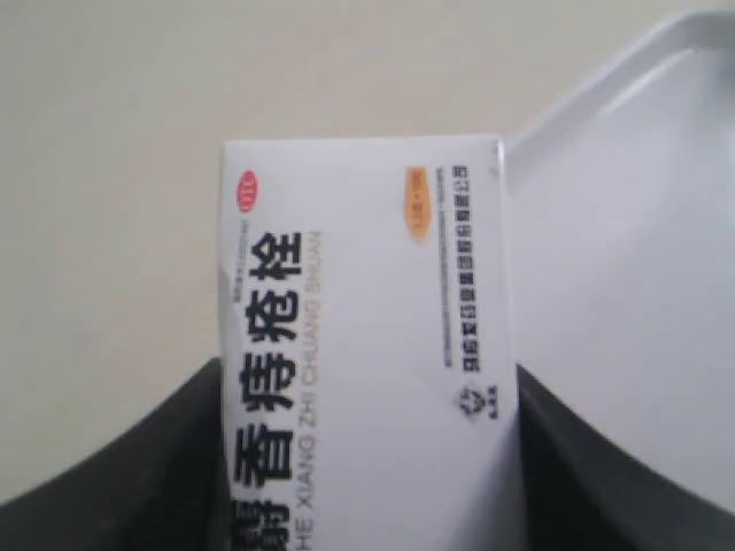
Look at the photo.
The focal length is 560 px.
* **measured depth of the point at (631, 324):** 9.2 inches
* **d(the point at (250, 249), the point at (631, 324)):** 7.4 inches
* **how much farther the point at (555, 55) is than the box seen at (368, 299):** 8.2 inches
